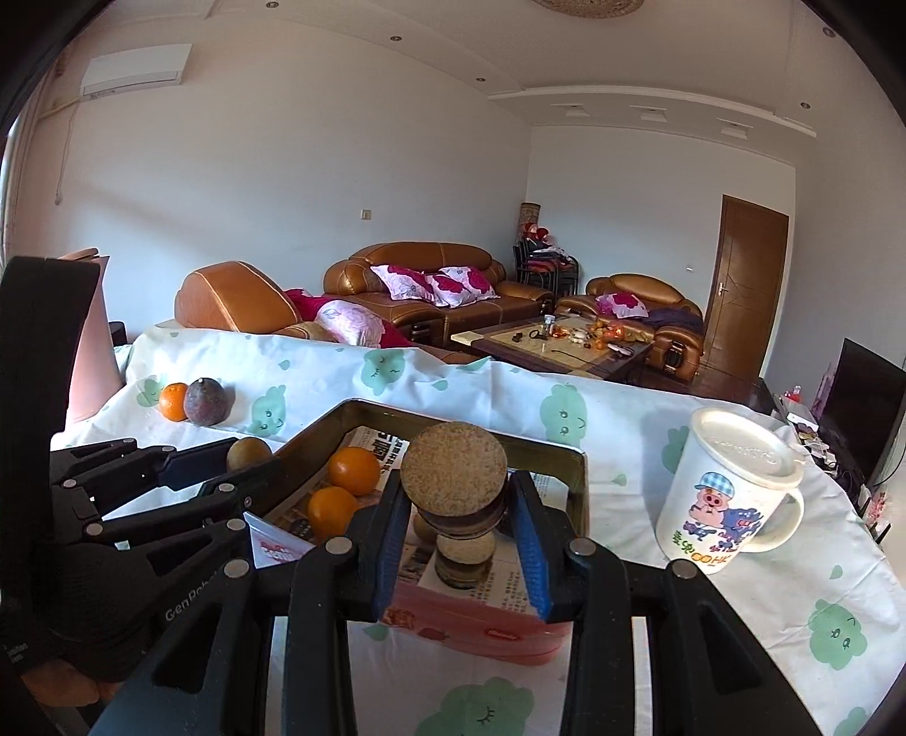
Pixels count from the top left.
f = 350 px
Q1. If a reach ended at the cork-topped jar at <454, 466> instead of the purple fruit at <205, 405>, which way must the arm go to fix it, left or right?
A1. left

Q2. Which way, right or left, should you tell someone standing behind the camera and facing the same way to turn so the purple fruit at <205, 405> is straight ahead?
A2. left

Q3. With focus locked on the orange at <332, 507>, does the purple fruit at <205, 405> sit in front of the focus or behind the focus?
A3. behind the focus

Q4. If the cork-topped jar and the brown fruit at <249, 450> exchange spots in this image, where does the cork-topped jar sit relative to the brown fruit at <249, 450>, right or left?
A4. left

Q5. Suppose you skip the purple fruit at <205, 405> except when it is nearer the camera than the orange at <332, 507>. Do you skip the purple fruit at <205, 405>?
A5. yes

